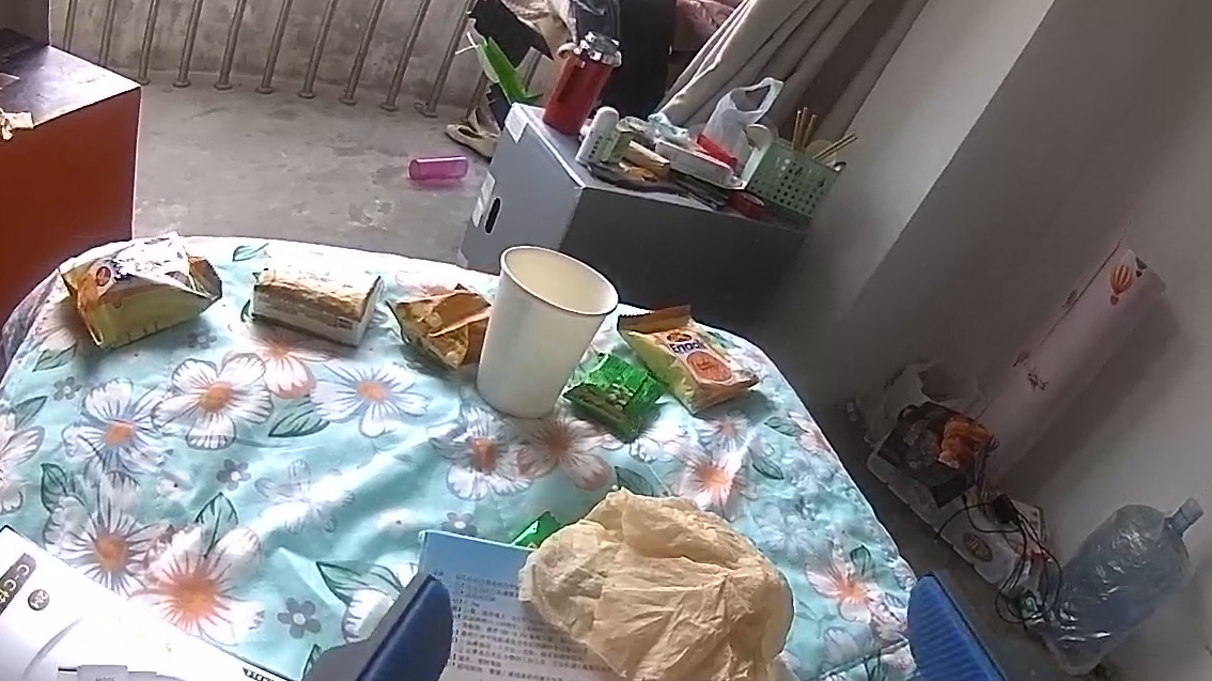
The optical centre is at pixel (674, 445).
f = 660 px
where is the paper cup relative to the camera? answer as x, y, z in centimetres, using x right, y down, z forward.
(-7.8, -4.4, 35.3)
